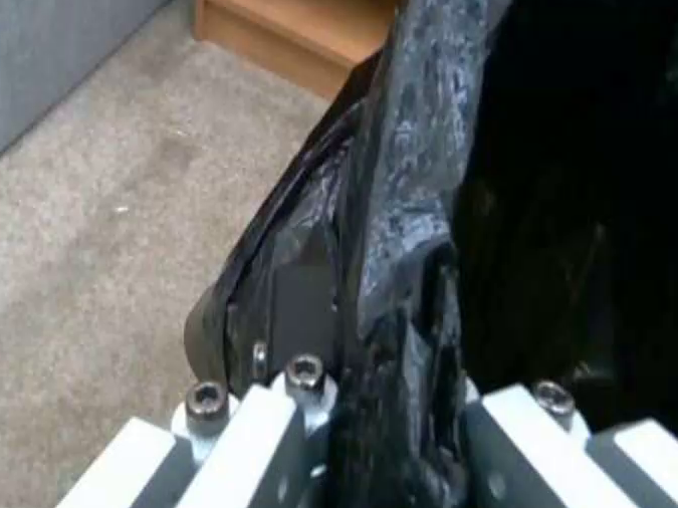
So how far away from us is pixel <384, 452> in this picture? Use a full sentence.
Relative to the camera, pixel <384, 452> sits at a depth of 8.6 centimetres.
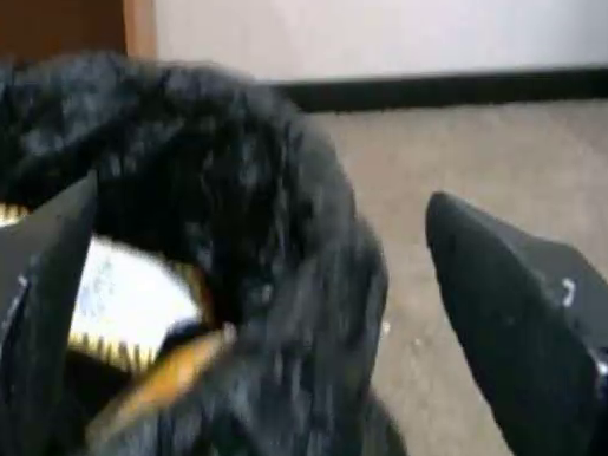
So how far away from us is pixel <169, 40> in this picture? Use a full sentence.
Relative to the camera, pixel <169, 40> sits at a depth of 92.8 centimetres.
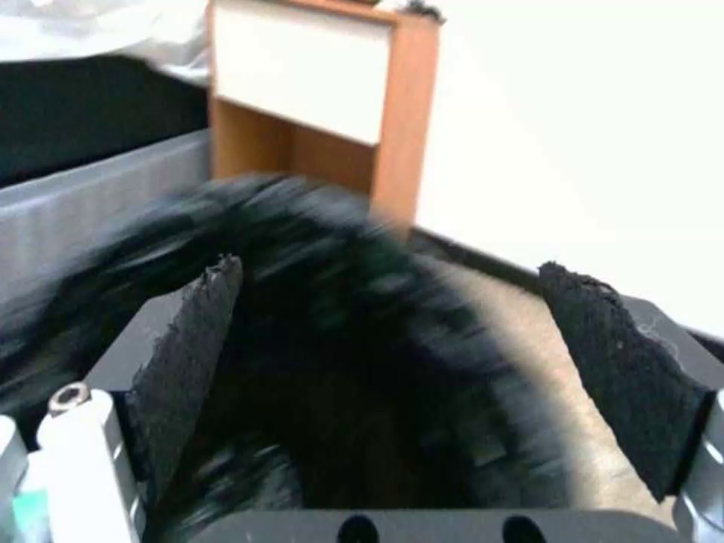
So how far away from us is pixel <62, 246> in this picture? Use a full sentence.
Relative to the camera, pixel <62, 246> sits at a depth of 59.3 centimetres.
